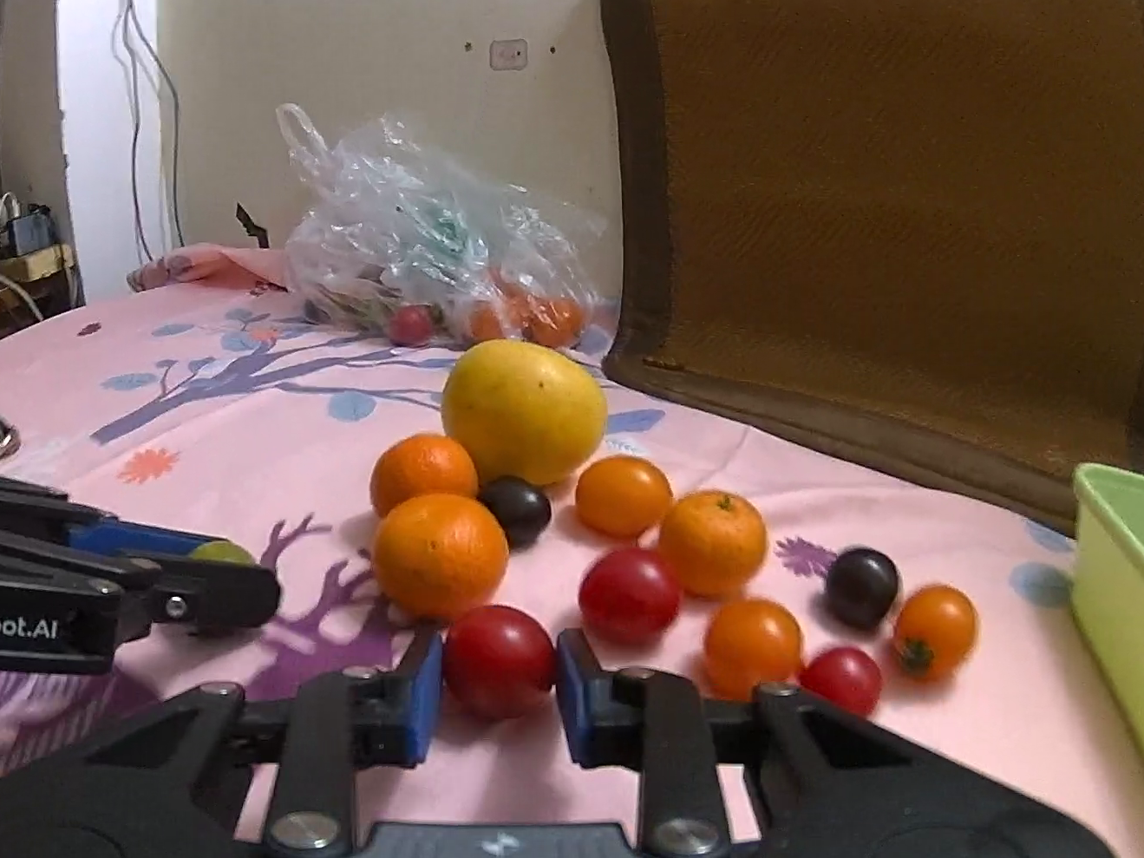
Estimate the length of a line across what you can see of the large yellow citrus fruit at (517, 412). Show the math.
Physical size: about 6.5 cm
Endpoints: (441, 407), (606, 418)
Size in the image = sqrt((606 - 441)^2 + (418 - 407)^2) = 165 px
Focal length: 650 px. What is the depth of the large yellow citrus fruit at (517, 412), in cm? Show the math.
Distance from the camera = focal length * physical size / size in the image = 650 * 6.5 / 165 = 25.6 cm
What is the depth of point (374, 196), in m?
0.450
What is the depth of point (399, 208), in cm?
43.9
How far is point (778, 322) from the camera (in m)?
0.373
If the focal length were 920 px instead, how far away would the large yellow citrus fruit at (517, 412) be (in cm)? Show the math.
Distance from the camera = focal length * physical size / size in the image = 920 * 6.5 / 165 = 36.2 cm
